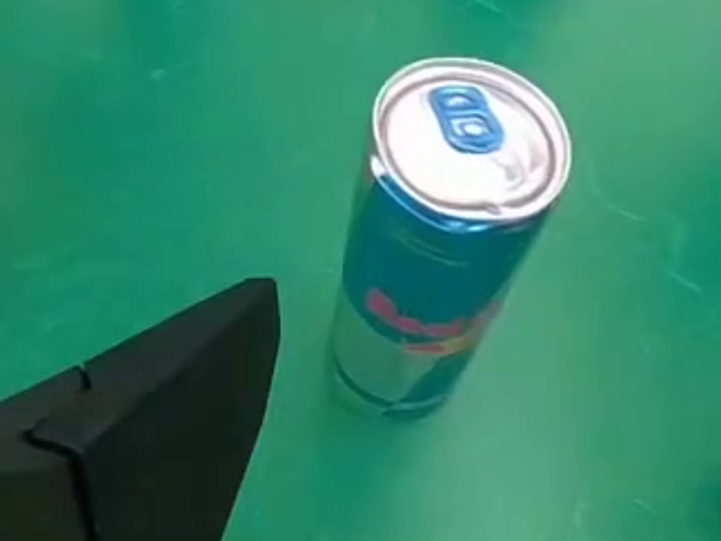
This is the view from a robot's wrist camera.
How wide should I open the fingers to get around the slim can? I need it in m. 0.048 meters
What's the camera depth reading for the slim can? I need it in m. 0.172 meters
